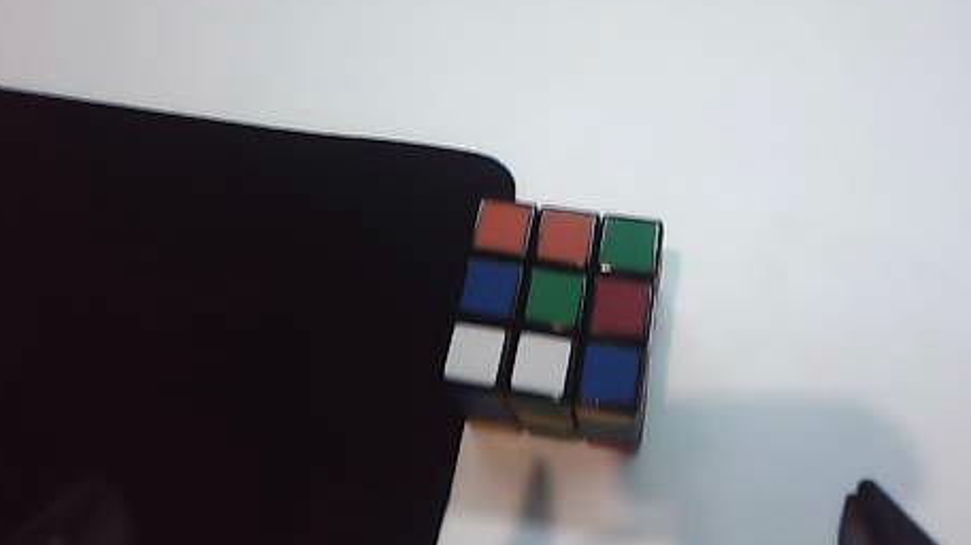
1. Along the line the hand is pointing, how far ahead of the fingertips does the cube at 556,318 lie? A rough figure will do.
145 mm
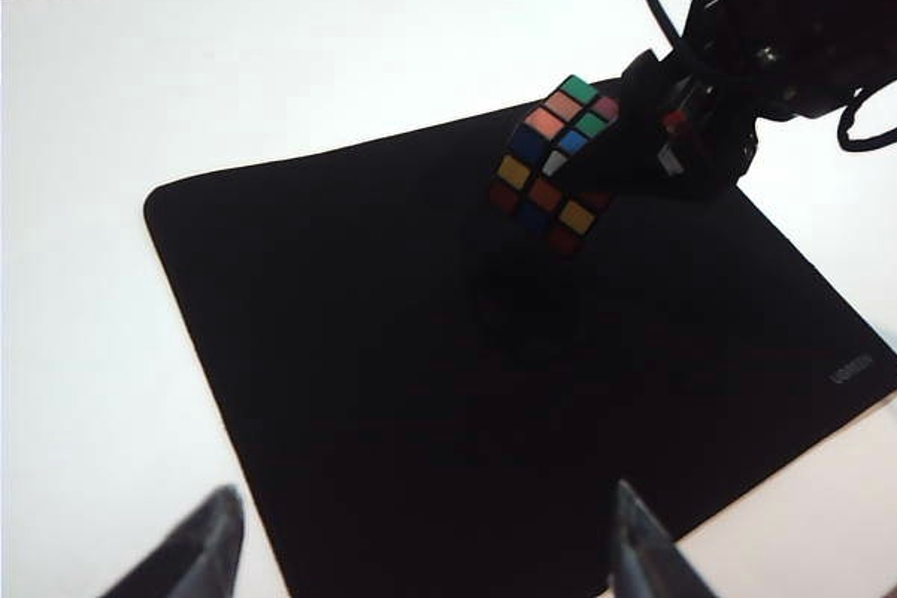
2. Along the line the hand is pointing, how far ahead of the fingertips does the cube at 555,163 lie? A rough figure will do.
249 mm
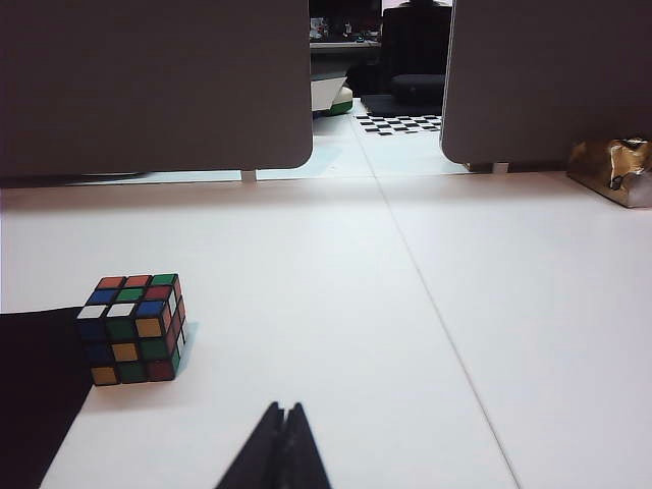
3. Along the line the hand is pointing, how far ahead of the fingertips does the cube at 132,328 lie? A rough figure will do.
173 mm
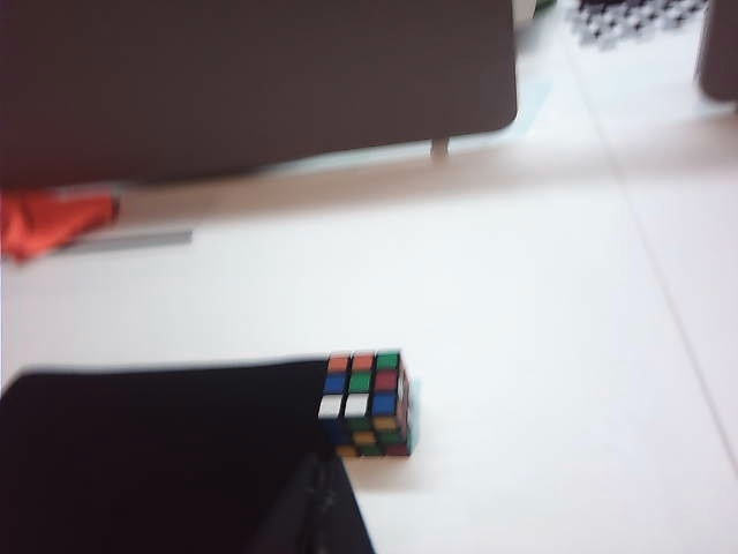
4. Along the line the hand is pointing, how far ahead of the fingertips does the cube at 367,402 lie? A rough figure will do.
203 mm
